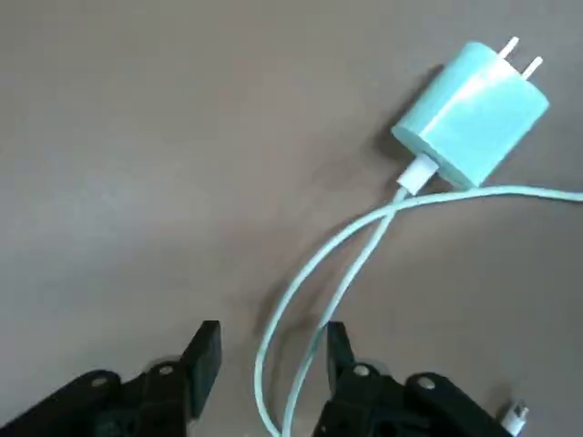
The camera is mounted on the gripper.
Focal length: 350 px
The straight-line distance between the charger seen at (474, 113) and the surface at (436, 247) is 64 millimeters.
Taking depth into account, the surface at (56, 318) and the surface at (326, 409) are 169 millimeters apart.
Seen from the camera, the charger seen at (474, 113) lies at a depth of 137 millimeters.
The surface at (42, 88) and the surface at (108, 256) are 87 millimeters apart.
Depth-wise, of the surface at (56, 318) and the surface at (326, 409), the nearer is the surface at (326, 409).
The camera is separated from the surface at (76, 237) by 179 millimeters.
Relative to the camera, the surface at (355, 57) sits at a depth of 161 millimeters.
Judging by eye, the surface at (108, 256) is 180 millimeters from the camera.
